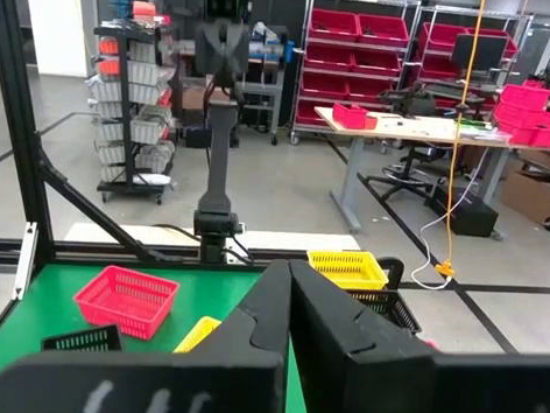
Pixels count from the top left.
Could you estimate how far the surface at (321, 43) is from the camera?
Somewhere near 4.037 m.
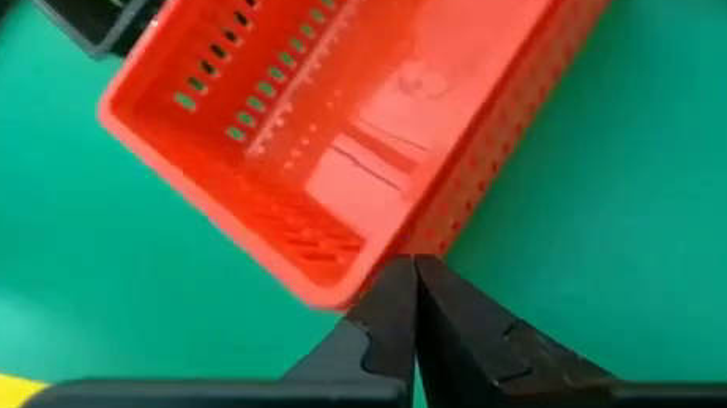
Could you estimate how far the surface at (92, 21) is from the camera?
Somewhere near 0.213 m.
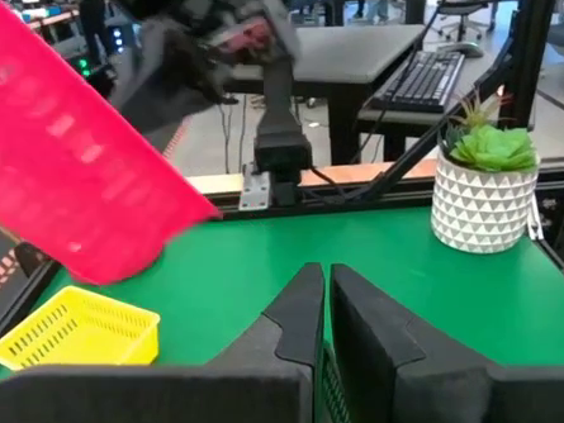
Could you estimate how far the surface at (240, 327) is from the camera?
Somewhere near 0.504 m.
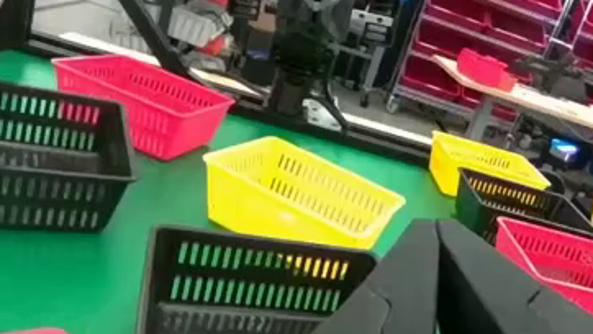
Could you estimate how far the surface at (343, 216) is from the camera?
Somewhere near 0.497 m.
